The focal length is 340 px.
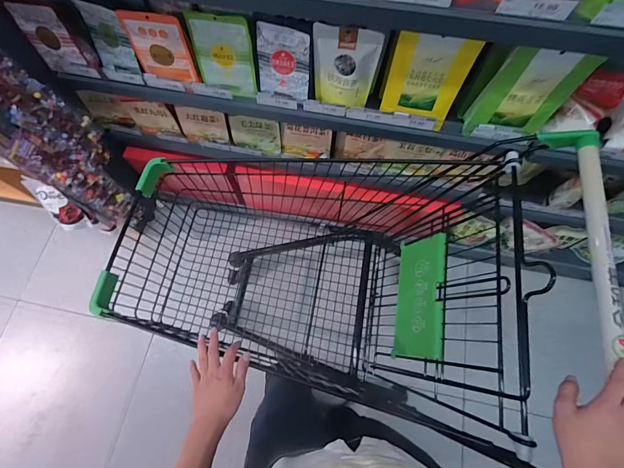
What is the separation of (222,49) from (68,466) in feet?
4.686

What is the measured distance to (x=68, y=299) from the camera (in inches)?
53.10

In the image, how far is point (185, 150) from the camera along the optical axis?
108.1 centimetres

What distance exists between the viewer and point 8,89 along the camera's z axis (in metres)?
0.717

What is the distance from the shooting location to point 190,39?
2.279 feet

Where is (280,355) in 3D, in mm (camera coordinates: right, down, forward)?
(-84, 317, 897)

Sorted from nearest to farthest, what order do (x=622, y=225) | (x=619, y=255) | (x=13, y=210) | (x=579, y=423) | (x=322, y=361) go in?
(x=579, y=423) → (x=322, y=361) → (x=622, y=225) → (x=619, y=255) → (x=13, y=210)

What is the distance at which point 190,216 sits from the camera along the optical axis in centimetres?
95.1

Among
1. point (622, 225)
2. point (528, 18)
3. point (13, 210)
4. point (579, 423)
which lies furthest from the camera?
point (13, 210)

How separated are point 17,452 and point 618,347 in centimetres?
168.4

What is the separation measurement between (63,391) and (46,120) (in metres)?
0.978

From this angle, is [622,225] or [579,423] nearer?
[579,423]

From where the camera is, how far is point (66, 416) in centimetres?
120.7

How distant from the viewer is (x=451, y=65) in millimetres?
636

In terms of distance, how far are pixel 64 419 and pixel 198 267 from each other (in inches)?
33.14

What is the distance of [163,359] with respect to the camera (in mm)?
1259

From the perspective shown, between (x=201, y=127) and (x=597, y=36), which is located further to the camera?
(x=201, y=127)

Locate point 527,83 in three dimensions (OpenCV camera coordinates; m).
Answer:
(0.403, -0.283, 0.630)

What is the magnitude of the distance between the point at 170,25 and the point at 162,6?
0.128m

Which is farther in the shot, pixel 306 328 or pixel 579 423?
pixel 306 328

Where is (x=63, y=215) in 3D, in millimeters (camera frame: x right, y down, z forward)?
(-778, -59, 1033)

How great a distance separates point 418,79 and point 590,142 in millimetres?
314

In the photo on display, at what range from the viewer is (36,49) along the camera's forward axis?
76.8cm
